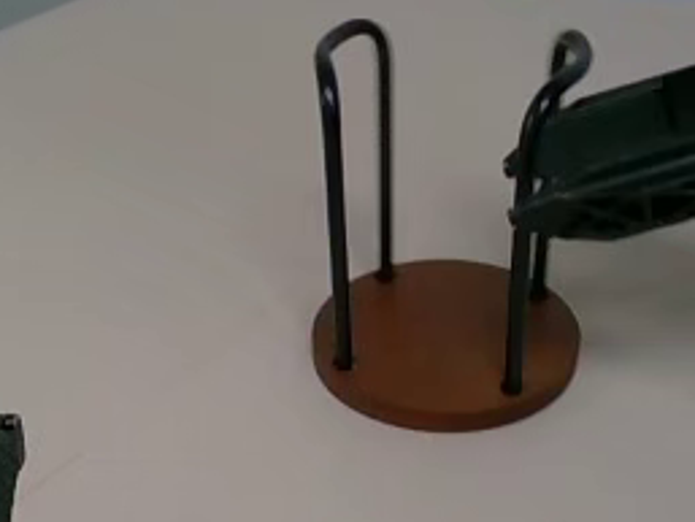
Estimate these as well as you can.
**Question:** Where along the depth axis is the holder near (450, 344), counting from the camera? [cm]
**Answer:** 41.6 cm

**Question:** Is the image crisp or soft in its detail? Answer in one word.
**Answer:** Soft

**Question:** Between the holder near (450, 344) and pixel (455, 469), how far is it? [cm]
**Answer:** 6.4 cm

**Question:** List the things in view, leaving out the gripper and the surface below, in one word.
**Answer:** Holder

**Question:** Depth estimate for pixel (177, 239), please. [cm]
**Answer:** 50.5 cm

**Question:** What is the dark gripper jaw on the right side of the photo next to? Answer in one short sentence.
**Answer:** It is next to one of the black metal loops that stand on a round brown base.

